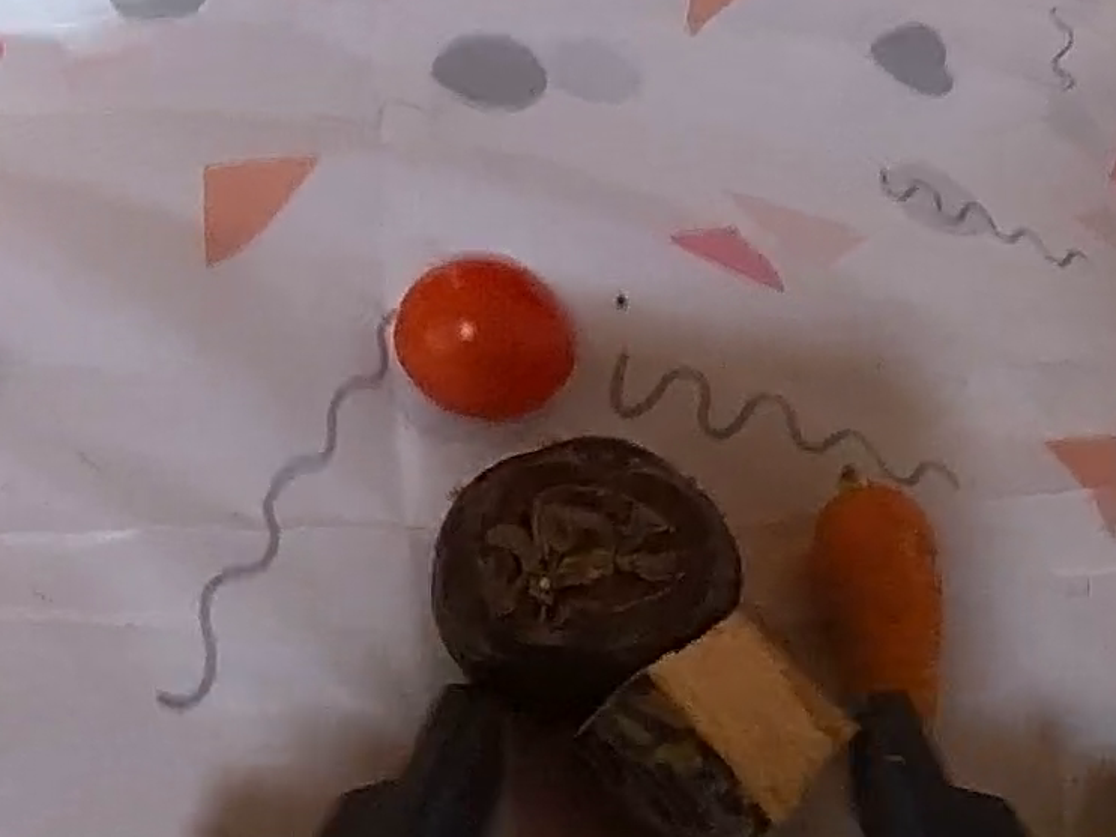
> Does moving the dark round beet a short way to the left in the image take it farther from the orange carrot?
yes
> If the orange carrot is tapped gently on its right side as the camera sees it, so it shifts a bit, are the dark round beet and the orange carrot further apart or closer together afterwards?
closer together
